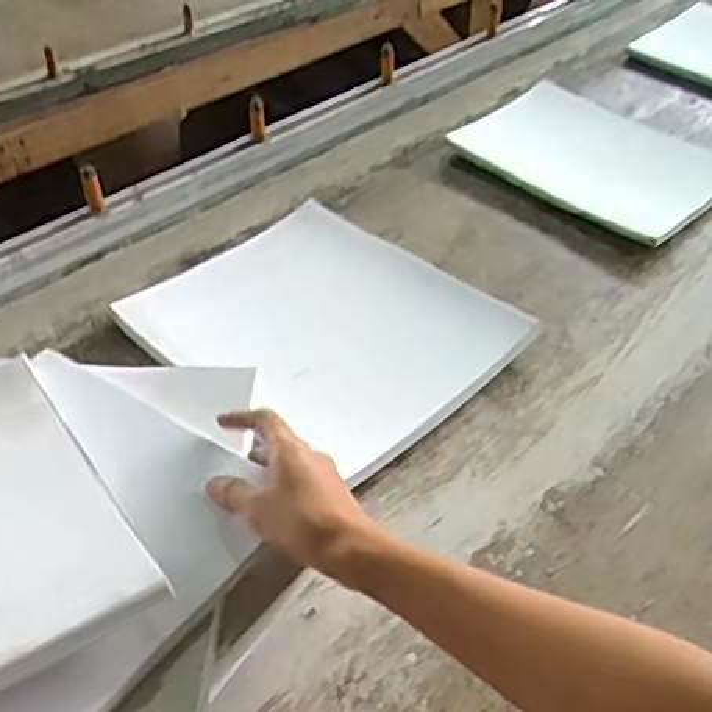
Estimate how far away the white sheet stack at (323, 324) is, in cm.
72.1
